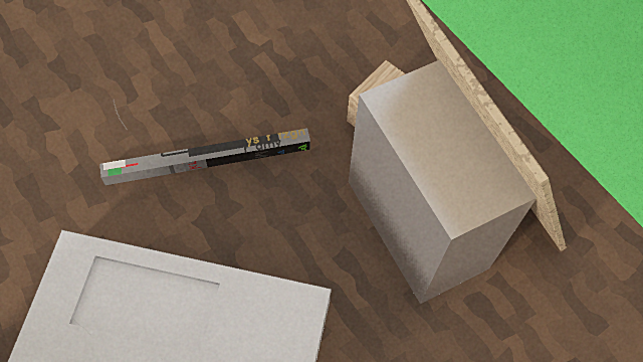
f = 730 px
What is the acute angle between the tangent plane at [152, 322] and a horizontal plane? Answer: 0 deg
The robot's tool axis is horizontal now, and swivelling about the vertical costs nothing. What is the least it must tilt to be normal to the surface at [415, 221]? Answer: 0 deg
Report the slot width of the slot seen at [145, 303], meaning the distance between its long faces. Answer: 2 inches
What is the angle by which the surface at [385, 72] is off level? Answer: 0 deg
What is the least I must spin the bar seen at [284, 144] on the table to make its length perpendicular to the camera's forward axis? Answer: 12 deg
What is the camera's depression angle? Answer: 63 deg
